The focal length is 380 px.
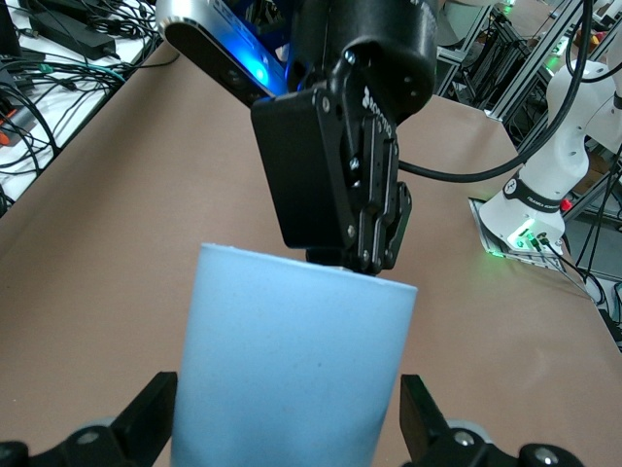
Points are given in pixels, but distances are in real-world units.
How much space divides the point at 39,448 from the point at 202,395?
0.433m

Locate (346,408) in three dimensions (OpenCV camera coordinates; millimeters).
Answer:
(11, 58, 127)

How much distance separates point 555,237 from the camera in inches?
36.51

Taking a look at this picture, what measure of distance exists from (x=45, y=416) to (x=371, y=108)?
1.647 feet

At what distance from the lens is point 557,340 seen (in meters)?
0.757

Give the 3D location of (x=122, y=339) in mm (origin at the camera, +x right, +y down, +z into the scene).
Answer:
(-264, 140, 517)

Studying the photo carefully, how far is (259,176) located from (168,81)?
39.1cm

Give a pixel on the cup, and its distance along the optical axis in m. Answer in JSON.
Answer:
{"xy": [292, 369], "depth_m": 0.122}

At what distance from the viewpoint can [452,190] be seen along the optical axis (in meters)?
1.016

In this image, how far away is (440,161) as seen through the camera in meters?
1.136

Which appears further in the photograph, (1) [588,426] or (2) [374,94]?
(1) [588,426]

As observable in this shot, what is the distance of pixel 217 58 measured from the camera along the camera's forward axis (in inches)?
7.54

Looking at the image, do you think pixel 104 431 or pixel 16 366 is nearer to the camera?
pixel 104 431

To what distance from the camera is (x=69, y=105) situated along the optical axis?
755mm

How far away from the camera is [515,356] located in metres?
0.699

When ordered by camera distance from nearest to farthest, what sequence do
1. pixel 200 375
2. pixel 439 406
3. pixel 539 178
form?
pixel 200 375, pixel 439 406, pixel 539 178

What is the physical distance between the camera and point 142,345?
519 mm

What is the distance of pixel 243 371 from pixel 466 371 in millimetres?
621
